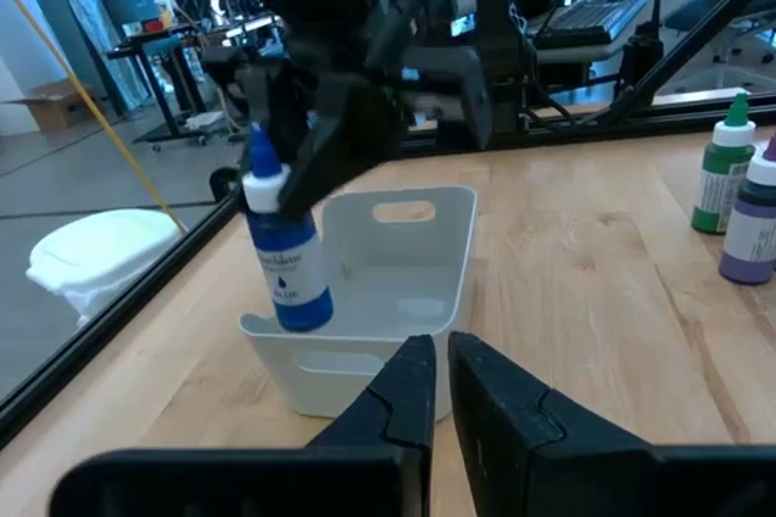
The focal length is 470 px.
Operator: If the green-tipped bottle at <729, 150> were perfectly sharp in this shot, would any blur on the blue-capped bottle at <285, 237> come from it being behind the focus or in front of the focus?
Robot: in front of the focus
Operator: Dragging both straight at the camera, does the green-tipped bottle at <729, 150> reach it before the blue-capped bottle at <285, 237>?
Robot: no
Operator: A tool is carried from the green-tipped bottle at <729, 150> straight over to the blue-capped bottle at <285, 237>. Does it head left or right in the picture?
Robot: left
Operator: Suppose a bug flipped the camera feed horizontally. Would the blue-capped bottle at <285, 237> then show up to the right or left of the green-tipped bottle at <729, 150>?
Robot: right
